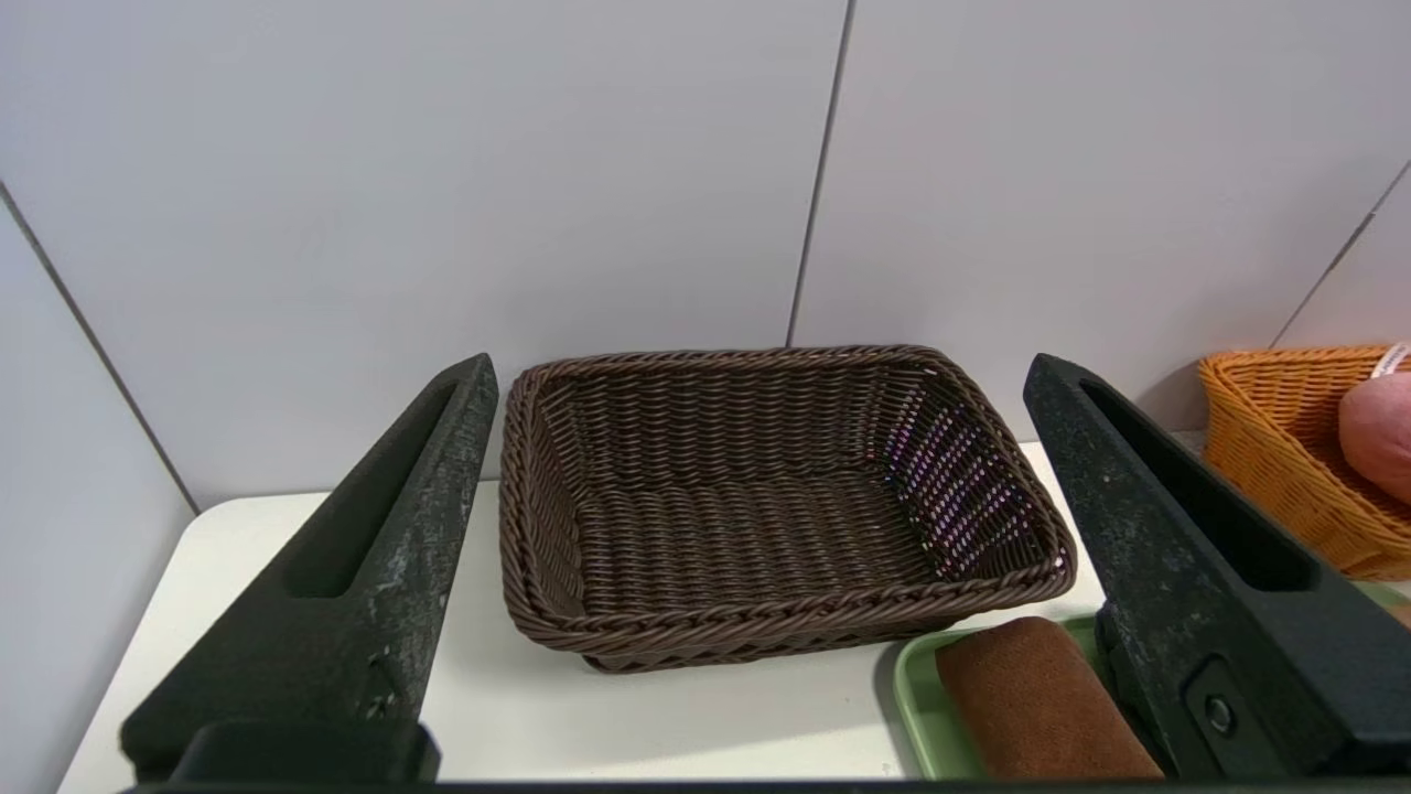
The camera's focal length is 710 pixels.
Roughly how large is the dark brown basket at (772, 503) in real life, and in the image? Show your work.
Real span ~ 30.3 cm
Edge pixels: (500, 524), (1034, 476)
Span in pixels = sqrt((1034 - 500)**2 + (524 - 476)**2) = 536 px
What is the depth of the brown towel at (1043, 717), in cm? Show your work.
Real span ~ 7.2 cm
Edge pixels: (981, 759), (1099, 680)
Span in pixels = sqrt((1099 - 981)**2 + (759 - 680)**2) = 142 px
Distance = focal length * real span / span in pixels = 710 * 7.2 / 142 = 36.0 cm
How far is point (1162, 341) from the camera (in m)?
0.540
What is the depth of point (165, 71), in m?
0.319
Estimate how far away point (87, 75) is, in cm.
31.6
